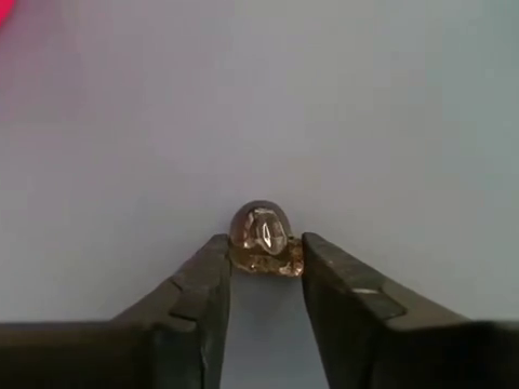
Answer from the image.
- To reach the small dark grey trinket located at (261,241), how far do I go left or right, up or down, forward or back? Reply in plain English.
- 0.1 inches left, 0.3 inches up and 0.3 inches back from the fingertips.
